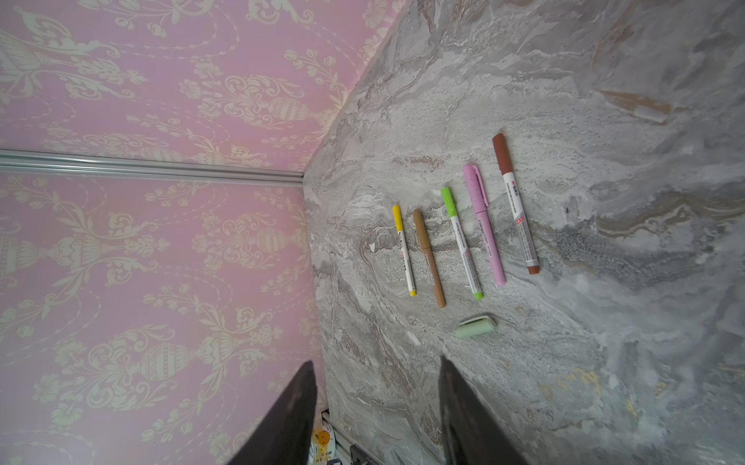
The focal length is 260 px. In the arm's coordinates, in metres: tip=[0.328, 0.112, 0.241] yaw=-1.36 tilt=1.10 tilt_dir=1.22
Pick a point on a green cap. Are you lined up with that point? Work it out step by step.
Green cap: at (446, 192)
Going straight down, the gripper lands at: (609, 295)
Offset right in the image ≈ -0.161 m
Offset up in the image ≈ 0.099 m
Image right, in the arm's axes = (cos(yaw), sin(yaw)) = (cos(-1.36), sin(-1.36)) = (0.209, -0.978)
Image up, in the arm's axes = (-sin(yaw), cos(yaw)) = (0.978, 0.209)
Move = offset right * image right + offset up * image up = -0.161 * (0.209, -0.978) + 0.099 * (0.978, 0.209) = (0.063, 0.178) m
New position = tip + move = (0.328, 0.112) + (0.063, 0.178) = (0.391, 0.290) m
Distance to move = sqrt(0.063^2 + 0.178^2) = 0.189 m
Lined up (within 0.02 m)? 0.189 >= 0.02, so no
